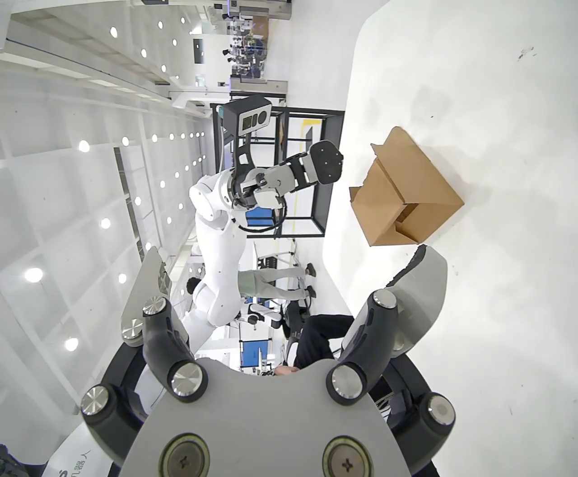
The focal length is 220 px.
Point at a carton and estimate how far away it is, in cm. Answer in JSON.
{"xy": [405, 194], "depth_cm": 22.4}
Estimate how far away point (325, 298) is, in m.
2.37
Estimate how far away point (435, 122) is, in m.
0.26
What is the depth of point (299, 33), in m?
2.66
